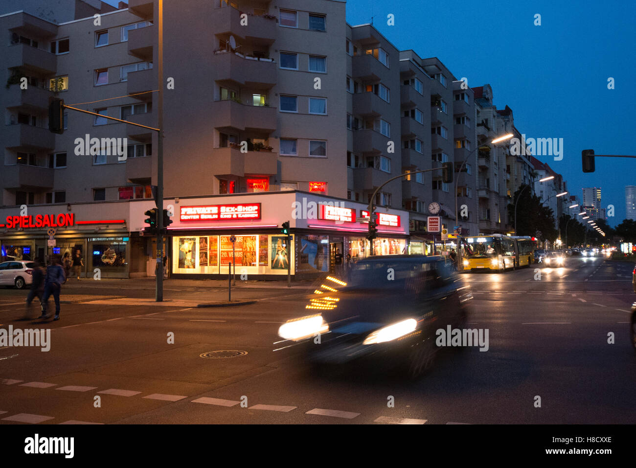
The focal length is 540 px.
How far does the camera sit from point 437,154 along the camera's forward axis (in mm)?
56281

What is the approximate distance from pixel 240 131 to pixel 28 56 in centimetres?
1785

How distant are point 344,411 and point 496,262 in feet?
128

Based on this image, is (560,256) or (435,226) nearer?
(435,226)

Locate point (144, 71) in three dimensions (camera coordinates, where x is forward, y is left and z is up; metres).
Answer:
(35.91, 11.57, 10.85)

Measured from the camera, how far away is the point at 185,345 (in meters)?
10.4

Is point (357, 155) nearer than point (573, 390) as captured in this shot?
No

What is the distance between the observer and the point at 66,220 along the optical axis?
37656 mm

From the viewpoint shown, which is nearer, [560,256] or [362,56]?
[362,56]

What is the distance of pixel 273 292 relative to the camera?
24.9 m

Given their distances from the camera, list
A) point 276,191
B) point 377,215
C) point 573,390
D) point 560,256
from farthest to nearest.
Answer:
point 560,256 → point 377,215 → point 276,191 → point 573,390

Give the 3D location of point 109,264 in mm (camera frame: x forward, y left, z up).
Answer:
(36250, 14022, -2060)

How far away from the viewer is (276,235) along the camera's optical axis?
3250cm

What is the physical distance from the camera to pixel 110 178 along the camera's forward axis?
38906mm

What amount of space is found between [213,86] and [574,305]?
83.7ft

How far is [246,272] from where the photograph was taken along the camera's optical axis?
109ft

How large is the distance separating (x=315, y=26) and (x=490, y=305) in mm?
26553

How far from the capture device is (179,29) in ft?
116

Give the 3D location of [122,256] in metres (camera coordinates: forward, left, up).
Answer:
(36.12, 13.12, -1.53)

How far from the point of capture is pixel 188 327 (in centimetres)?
1306

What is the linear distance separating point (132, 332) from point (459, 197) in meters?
54.2

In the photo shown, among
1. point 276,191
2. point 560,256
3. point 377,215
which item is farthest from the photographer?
point 560,256
